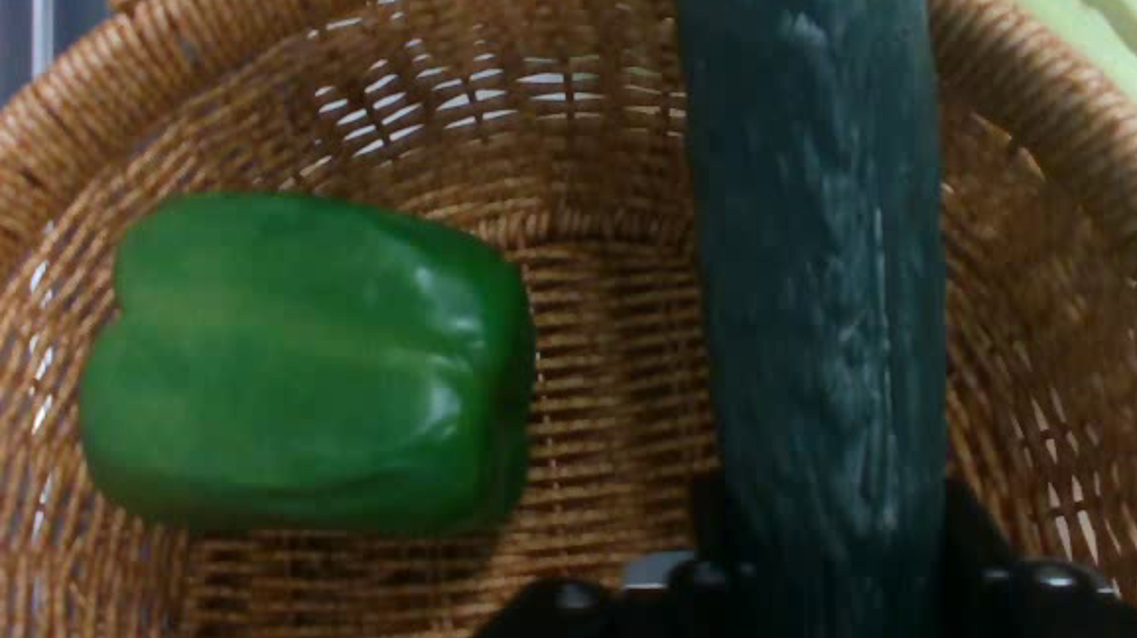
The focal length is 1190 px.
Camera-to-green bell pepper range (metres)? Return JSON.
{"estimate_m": 0.217}

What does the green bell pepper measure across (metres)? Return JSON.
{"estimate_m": 0.084}

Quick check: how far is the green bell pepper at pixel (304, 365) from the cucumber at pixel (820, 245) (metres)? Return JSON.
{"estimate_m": 0.110}

